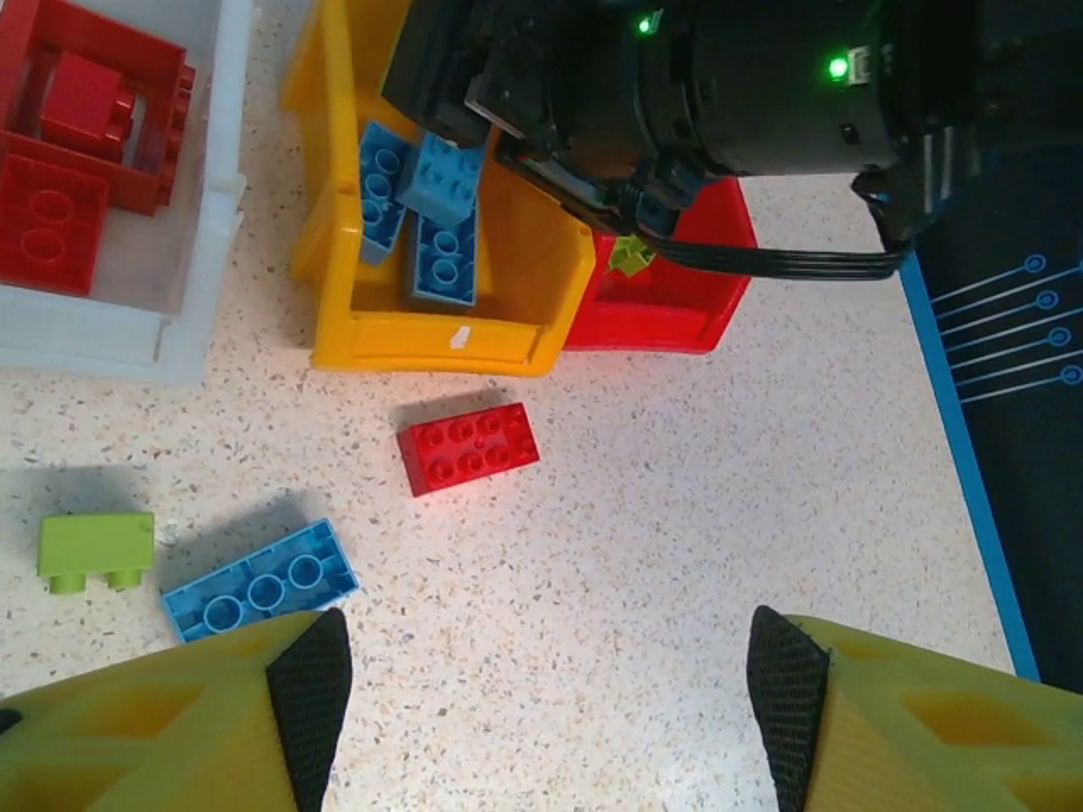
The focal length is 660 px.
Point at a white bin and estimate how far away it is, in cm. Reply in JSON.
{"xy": [119, 330], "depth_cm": 22.3}
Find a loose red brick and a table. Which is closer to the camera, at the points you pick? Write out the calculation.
Loose red brick: at (469, 447), depth: about 31.4 cm
Table: at (711, 510), depth: about 42.0 cm
Depths: 31.4 < 42.0
Answer: loose red brick
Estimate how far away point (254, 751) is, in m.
0.065
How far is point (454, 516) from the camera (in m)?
0.320
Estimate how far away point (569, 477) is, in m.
0.365
